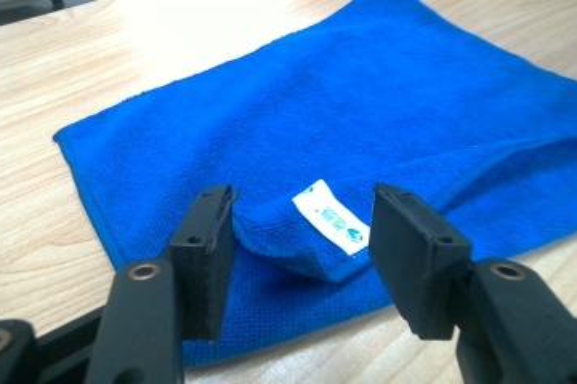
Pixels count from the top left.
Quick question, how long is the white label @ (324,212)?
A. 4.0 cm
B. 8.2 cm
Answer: A
